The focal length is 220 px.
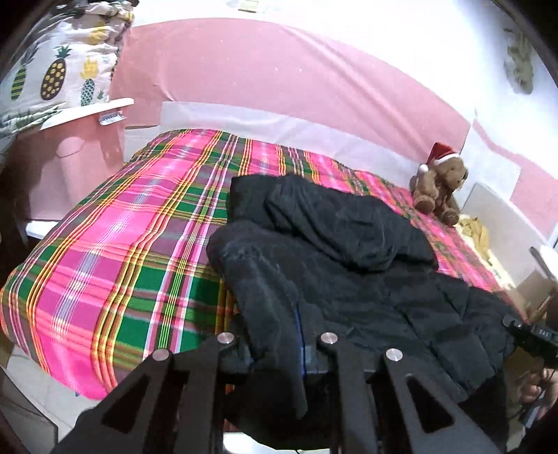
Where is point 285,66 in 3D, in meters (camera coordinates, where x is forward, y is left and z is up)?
(0.708, -0.042, 0.747)

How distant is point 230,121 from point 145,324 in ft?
3.009

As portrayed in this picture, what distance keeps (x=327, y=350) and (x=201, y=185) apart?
47.5cm

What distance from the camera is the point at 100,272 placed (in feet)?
0.683

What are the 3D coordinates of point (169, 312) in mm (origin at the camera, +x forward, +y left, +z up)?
(209, 118, -81)

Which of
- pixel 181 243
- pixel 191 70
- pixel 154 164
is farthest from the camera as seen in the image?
pixel 191 70

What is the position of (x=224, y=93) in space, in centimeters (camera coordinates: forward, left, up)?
(77.0, 22.7, 64.5)

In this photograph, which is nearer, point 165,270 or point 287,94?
point 165,270

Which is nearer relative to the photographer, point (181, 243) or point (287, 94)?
point (181, 243)

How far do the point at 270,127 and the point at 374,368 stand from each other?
994 millimetres

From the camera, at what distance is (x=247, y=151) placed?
73.7 centimetres

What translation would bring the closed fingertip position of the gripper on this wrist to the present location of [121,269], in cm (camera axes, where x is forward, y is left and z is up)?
(9.5, 20.2, -0.4)

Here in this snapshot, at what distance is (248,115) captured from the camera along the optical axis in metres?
0.843

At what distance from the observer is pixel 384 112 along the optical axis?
0.823 meters

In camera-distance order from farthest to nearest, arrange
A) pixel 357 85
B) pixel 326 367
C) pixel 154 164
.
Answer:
1. pixel 357 85
2. pixel 154 164
3. pixel 326 367

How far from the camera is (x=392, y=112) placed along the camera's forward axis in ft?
2.683

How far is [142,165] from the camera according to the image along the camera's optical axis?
1.612ft

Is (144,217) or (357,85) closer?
(144,217)

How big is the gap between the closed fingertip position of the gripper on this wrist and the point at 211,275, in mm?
165

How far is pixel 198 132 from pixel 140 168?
407 mm

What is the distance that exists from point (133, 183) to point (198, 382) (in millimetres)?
487

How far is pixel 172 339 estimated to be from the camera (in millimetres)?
185

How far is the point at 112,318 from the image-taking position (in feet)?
0.575

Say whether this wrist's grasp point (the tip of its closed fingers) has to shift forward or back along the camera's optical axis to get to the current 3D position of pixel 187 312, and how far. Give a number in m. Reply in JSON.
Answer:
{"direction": "forward", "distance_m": 0.086}

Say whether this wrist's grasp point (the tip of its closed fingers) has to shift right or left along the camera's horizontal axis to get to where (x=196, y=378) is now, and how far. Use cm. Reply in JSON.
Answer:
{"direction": "left", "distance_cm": 2.5}

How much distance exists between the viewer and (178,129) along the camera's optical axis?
2.753ft

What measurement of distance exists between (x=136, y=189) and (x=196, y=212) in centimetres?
16.2
